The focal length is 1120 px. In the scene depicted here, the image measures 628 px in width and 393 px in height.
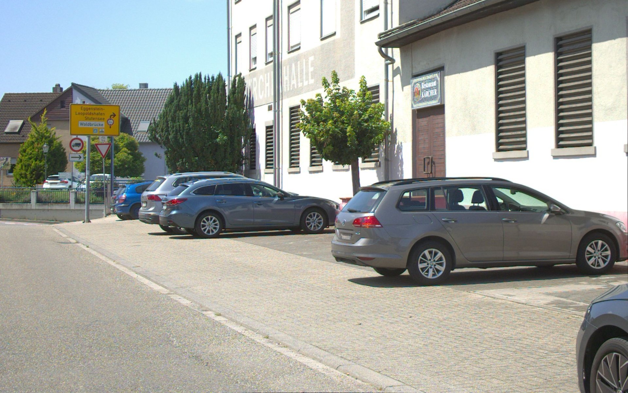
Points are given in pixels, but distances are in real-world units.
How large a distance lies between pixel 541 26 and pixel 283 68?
61.2 ft

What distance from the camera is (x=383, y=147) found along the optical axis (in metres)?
28.6

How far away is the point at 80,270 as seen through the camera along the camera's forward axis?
19011 mm

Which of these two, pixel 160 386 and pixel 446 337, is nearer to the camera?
pixel 160 386

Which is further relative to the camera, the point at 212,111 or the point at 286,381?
the point at 212,111

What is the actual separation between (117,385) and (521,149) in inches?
599

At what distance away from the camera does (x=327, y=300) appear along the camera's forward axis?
1403 centimetres

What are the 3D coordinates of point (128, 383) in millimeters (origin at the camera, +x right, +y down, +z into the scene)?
(-1370, 1410, 8349)

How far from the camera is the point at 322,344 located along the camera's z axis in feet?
34.4

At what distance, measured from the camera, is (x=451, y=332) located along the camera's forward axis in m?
11.0

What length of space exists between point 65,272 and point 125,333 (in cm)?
750

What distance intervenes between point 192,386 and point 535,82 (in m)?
14.7

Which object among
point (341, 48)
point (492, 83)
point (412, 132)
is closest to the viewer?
point (492, 83)

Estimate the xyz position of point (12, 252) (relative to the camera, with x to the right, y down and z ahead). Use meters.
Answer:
(-6.15, 1.23, 23.06)

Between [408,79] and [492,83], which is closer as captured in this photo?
[492,83]

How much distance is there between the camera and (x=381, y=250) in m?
15.5

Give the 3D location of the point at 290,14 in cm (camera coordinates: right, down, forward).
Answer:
(-75, -607, 3852)

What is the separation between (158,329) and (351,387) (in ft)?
11.8

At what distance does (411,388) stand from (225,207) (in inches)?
794

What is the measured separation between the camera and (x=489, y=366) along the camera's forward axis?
9.24 m

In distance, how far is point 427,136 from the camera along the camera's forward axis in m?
27.3

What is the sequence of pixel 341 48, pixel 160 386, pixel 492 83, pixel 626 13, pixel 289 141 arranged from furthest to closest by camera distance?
pixel 289 141 → pixel 341 48 → pixel 492 83 → pixel 626 13 → pixel 160 386

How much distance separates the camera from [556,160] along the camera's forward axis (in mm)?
20971
